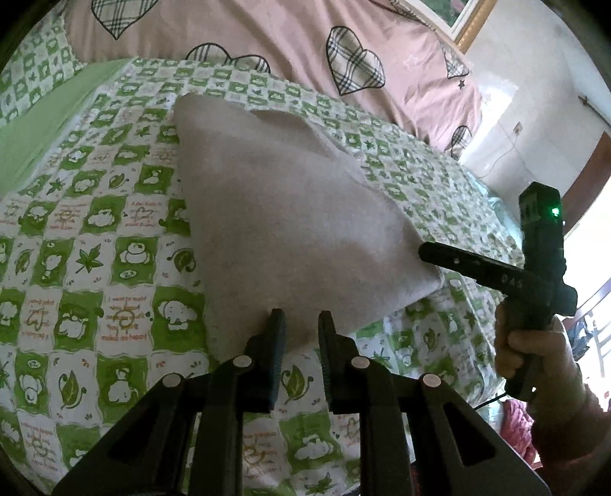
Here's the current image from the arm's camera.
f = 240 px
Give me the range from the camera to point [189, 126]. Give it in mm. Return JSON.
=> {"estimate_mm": 195}
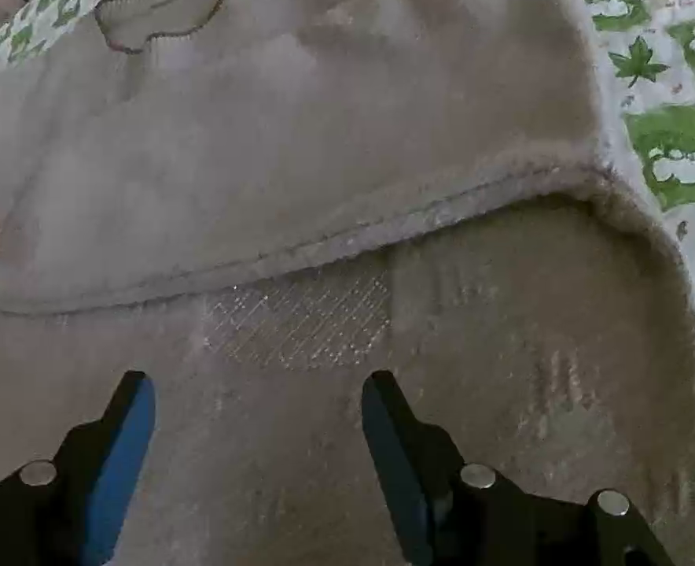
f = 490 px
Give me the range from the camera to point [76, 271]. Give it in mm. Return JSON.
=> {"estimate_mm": 221}
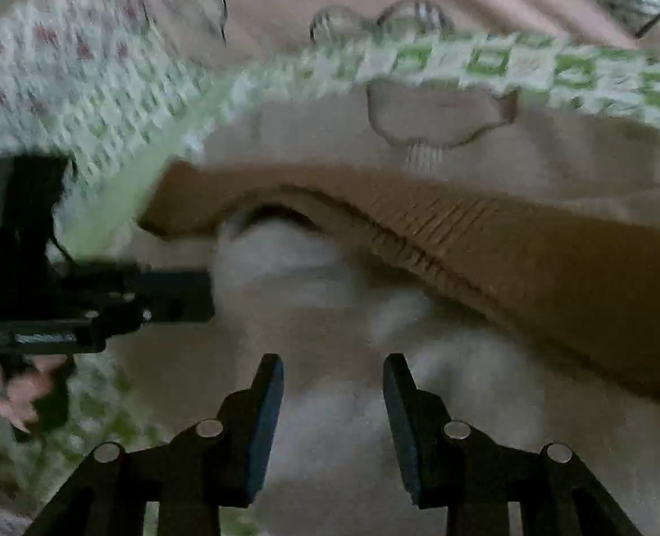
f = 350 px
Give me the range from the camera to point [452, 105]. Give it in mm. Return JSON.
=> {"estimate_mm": 239}
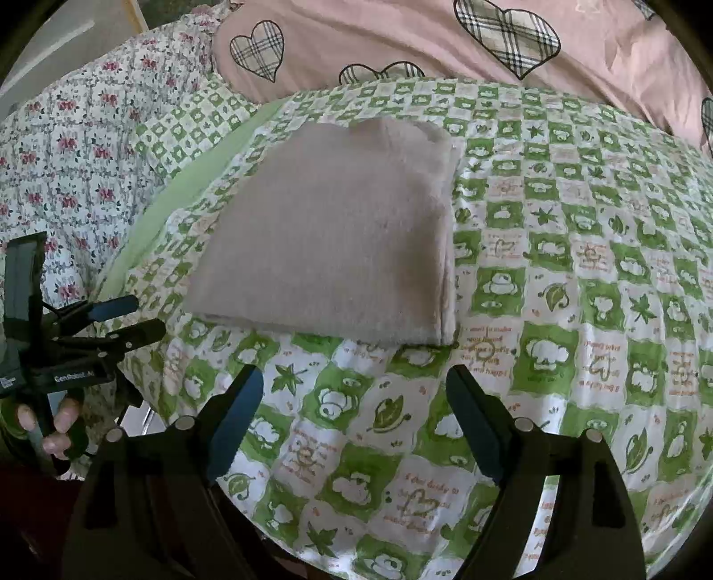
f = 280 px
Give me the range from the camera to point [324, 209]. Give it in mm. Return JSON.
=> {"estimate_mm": 215}
